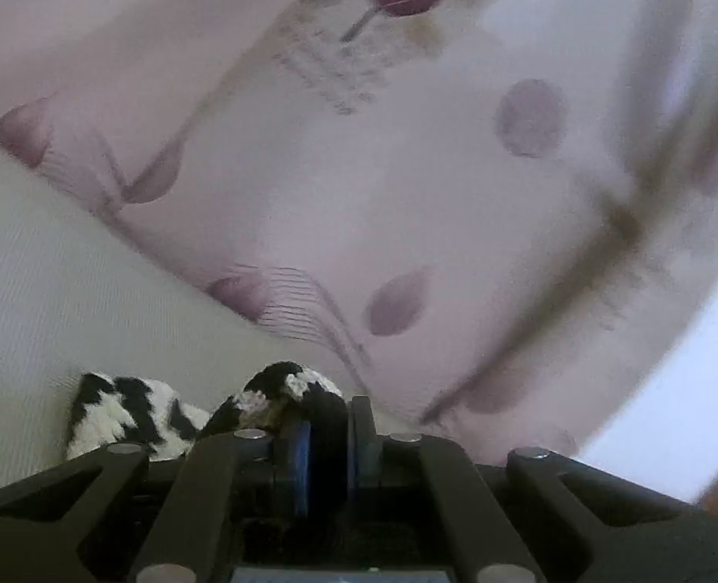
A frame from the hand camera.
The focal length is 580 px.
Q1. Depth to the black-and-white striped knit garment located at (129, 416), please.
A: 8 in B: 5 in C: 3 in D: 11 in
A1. D

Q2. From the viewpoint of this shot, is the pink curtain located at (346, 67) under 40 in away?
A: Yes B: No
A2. A

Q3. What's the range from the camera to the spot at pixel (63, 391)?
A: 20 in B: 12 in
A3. B

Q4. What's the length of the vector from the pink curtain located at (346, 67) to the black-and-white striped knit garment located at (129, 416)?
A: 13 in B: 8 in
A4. A

